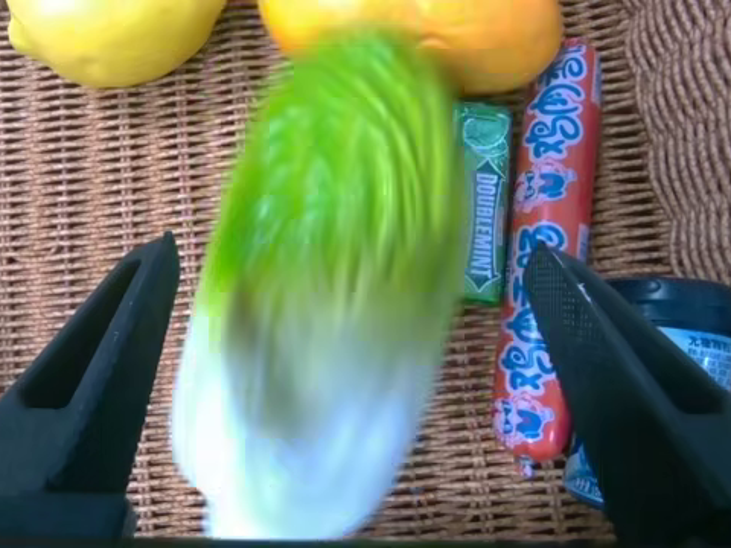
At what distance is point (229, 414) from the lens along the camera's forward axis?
0.14m

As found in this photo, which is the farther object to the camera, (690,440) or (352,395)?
(352,395)

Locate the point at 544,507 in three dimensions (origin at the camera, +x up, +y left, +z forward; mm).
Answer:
(-97, -74, 211)

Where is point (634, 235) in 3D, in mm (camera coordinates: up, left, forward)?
(17, -118, 230)

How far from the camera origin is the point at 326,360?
0.14 metres

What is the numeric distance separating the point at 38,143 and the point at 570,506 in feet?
0.94

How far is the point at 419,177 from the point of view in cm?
15.3

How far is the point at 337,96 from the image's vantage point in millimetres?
155

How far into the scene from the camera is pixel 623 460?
0.292 ft

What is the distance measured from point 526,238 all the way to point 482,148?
41mm

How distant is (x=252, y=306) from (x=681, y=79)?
7.74 inches

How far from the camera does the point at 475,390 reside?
0.711 feet

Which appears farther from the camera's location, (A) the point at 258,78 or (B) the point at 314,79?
(A) the point at 258,78

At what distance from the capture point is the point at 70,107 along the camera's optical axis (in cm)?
22.3

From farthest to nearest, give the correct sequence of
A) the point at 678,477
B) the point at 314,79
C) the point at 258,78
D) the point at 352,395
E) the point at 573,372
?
the point at 258,78 → the point at 314,79 → the point at 352,395 → the point at 573,372 → the point at 678,477

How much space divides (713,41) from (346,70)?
141 millimetres

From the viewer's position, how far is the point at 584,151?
8.12 inches

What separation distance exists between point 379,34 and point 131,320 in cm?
13.4

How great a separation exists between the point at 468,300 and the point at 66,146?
0.20 meters

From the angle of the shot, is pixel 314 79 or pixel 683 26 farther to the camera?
pixel 683 26

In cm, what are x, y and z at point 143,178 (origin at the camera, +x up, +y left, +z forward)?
(4.5, 10.4, 22.3)

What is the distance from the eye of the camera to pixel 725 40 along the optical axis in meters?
0.19

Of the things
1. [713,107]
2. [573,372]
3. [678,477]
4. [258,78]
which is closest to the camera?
[678,477]
